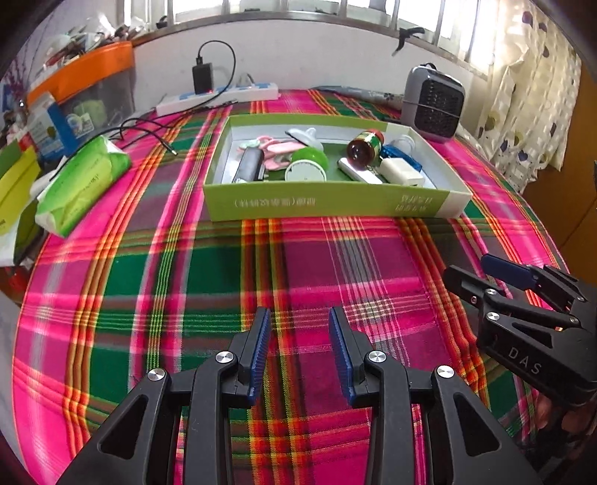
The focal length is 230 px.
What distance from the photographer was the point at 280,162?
20.8cm

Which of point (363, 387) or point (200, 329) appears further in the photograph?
point (200, 329)

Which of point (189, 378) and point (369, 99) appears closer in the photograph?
point (189, 378)

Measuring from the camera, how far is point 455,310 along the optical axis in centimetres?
13.8

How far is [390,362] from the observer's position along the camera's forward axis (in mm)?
73

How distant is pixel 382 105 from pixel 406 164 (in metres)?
0.34

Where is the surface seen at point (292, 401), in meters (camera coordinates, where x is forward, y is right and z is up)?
(0.102, -0.003, -0.077)

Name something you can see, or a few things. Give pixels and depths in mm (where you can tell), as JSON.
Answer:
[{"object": "pink-and-green plaid tablecloth", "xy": [231, 269], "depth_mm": 149}, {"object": "barred window", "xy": [298, 7]}]

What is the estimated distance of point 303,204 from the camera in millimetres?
167

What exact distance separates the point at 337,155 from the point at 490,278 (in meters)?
0.21

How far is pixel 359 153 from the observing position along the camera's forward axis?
0.22m

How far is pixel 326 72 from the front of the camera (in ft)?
1.44

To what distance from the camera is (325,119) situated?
0.24 meters

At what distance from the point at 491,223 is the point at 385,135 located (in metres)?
0.18

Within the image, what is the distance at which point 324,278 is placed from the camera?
0.15 metres

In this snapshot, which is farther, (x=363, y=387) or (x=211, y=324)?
(x=211, y=324)

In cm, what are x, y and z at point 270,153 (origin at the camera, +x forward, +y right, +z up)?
(20.1, -2.5, 9.4)

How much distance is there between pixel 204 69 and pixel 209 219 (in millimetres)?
377
